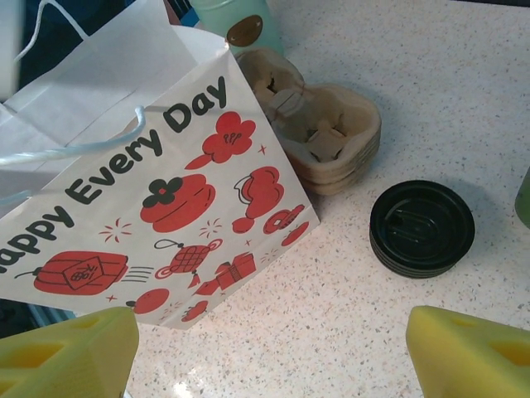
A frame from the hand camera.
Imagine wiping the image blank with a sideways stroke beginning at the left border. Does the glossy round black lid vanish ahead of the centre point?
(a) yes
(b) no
b
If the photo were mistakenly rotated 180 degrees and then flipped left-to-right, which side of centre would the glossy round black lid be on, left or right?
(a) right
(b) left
a
